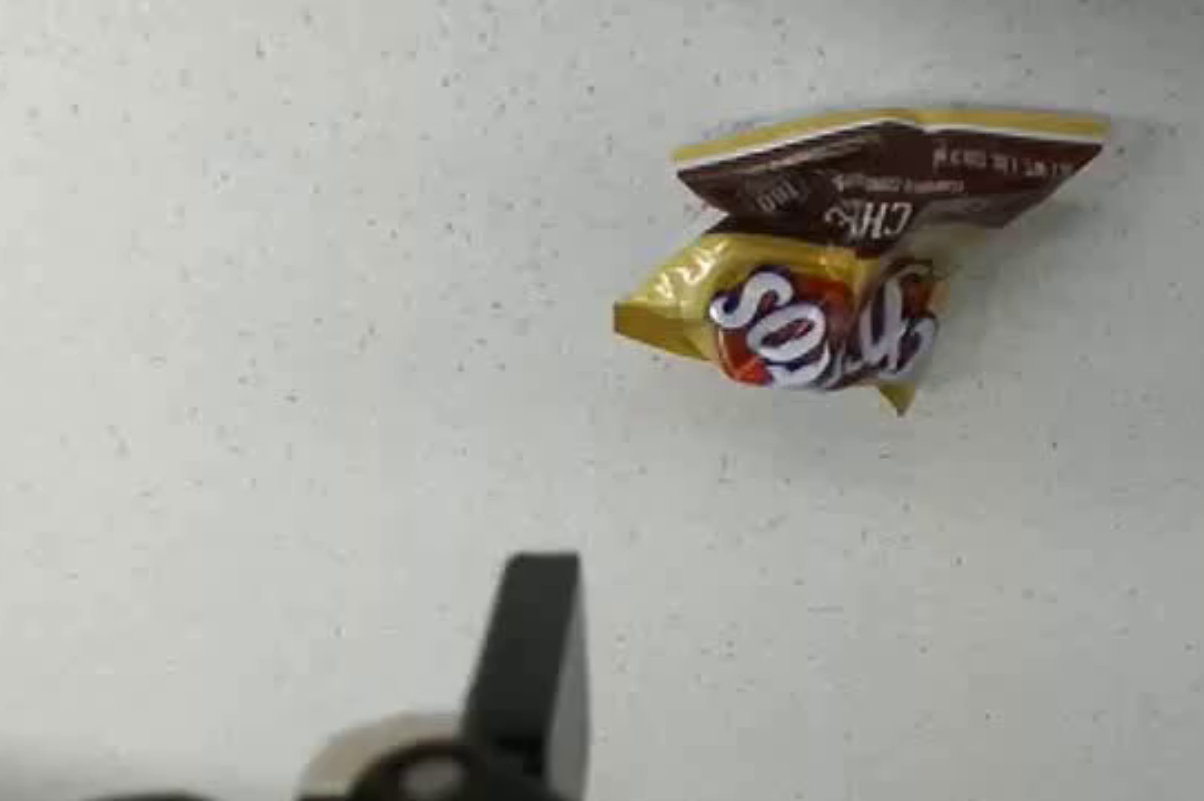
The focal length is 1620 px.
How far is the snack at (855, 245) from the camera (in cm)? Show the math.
Actual span ~ 8.5 cm
Endpoints: (830, 389), (880, 110)
Span in the image = sqrt((880 - 830)**2 + (389 - 110)**2) = 283 px
Depth = focal length * actual span / span in the image = 1620 * 8.5 / 283 = 48.7 cm
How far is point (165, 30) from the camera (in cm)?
50.3
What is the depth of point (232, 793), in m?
0.699
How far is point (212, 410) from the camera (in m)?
0.584
